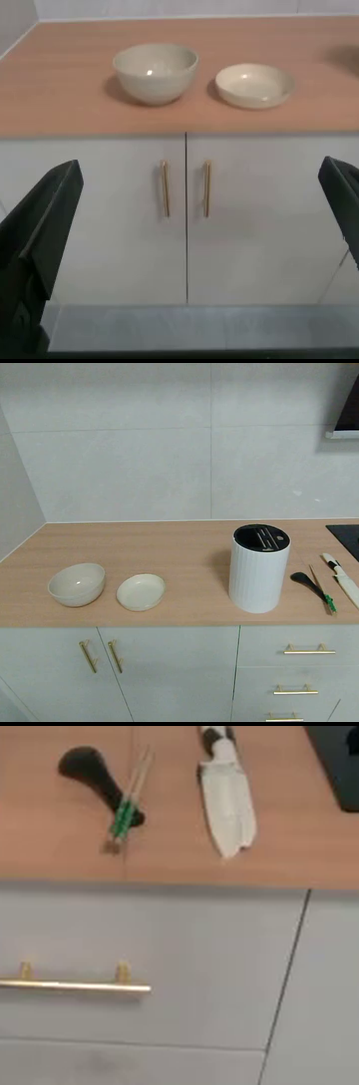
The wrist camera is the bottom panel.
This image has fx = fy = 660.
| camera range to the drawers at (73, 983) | 23.5in. |
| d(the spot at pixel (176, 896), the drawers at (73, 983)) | 5.1in. |
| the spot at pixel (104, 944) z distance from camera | 23.0in. |
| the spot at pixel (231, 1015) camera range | 25.6in. |
